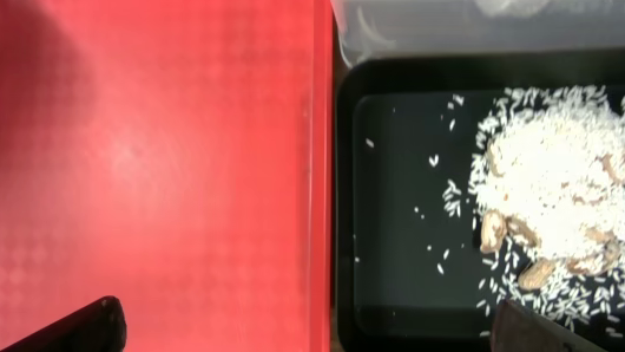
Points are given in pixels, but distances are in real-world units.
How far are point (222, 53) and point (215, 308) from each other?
0.189 m

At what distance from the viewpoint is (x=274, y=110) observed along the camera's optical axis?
11.05 inches

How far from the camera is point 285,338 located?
0.866ft

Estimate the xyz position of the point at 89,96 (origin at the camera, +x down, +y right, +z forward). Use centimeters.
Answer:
(-6.4, -17.8, 30.1)

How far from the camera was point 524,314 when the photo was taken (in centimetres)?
8.3

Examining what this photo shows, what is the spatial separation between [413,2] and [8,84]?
0.328 meters

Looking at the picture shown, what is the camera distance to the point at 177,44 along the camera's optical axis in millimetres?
295

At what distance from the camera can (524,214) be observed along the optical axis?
0.247 metres

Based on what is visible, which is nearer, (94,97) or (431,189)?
(431,189)

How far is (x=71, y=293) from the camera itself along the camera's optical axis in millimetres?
288

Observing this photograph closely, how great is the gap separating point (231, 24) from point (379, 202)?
0.571 ft

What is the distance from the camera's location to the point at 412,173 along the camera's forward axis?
0.863 feet

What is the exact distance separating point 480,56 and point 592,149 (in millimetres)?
98

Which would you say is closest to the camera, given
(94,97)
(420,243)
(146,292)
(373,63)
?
(373,63)

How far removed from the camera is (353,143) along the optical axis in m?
0.270

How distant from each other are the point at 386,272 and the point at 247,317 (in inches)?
4.03

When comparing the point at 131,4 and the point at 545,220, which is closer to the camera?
the point at 545,220

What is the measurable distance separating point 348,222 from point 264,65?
13.1 cm

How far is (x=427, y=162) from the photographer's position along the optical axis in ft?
0.861

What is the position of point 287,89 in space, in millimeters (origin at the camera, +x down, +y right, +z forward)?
(-64, -19, 281)

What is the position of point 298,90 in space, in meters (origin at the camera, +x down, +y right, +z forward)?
(-0.062, -0.010, 0.280)

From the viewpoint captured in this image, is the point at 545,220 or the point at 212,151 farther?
the point at 212,151

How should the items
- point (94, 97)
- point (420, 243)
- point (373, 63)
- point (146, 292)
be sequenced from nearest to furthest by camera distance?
point (373, 63), point (420, 243), point (146, 292), point (94, 97)
